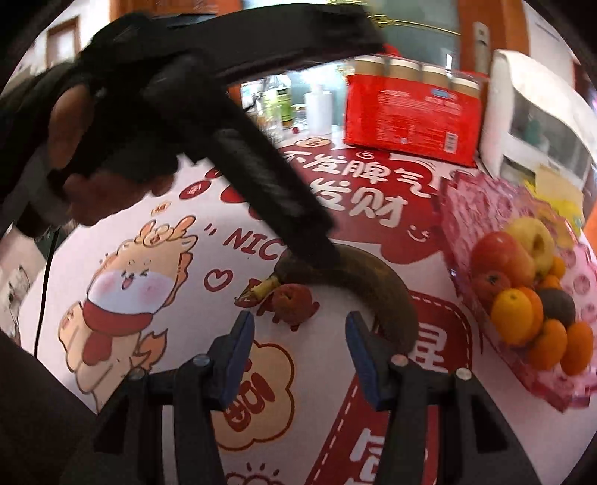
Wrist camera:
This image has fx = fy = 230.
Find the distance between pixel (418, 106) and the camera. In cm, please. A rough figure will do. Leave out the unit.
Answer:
31
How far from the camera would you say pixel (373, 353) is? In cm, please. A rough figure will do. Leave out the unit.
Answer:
8
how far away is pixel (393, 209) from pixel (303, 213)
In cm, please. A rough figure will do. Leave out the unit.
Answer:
23
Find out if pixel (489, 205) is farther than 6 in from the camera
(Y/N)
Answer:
Y.
